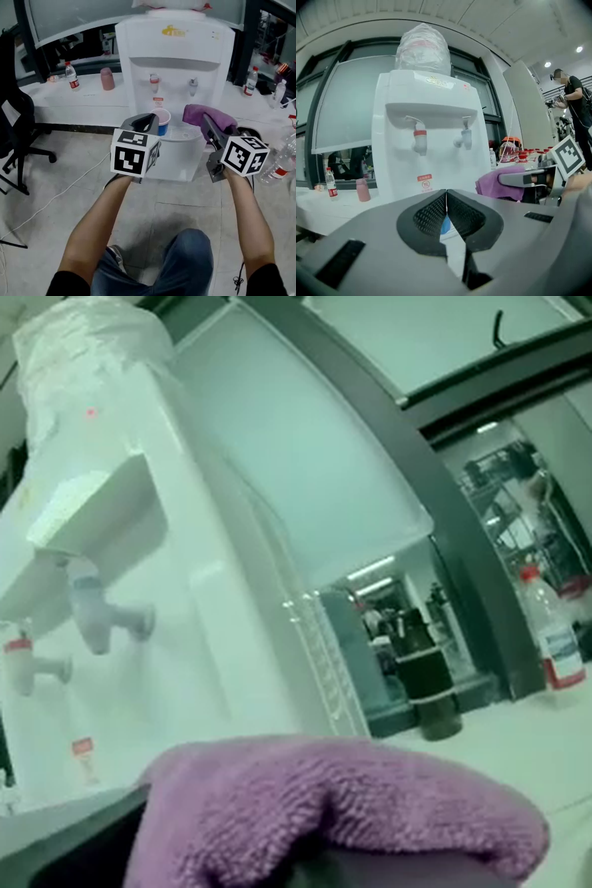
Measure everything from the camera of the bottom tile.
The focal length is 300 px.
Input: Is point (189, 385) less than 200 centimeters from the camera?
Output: Yes
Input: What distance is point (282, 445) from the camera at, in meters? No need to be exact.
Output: It's roughly 0.92 meters from the lens.
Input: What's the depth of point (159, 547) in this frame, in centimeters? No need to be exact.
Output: The depth is 19 centimeters.
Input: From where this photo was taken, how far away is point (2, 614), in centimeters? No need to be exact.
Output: I'd say 21 centimeters.
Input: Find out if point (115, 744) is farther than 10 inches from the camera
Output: No
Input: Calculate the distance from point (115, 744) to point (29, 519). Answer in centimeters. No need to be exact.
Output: roughly 21 centimeters
